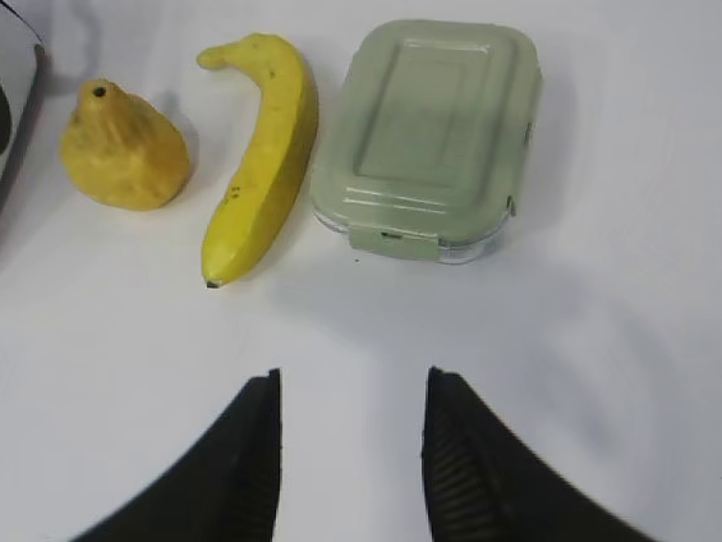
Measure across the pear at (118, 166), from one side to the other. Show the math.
Actual span: about 6.6 cm
Edges: (101, 202), (150, 102)
Span in the image = sqrt((150 - 101)^2 + (202 - 102)^2) = 111 px
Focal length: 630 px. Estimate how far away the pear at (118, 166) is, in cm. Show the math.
Distance from the camera = focal length * actual span / span in the image = 630 * 6.6 / 111 = 37.5 cm
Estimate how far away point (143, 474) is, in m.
0.325
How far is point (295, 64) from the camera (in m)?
0.396
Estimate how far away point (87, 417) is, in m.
0.345
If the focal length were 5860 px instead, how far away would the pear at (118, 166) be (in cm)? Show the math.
Distance from the camera = focal length * actual span / span in the image = 5860 * 6.6 / 111 = 348.4 cm
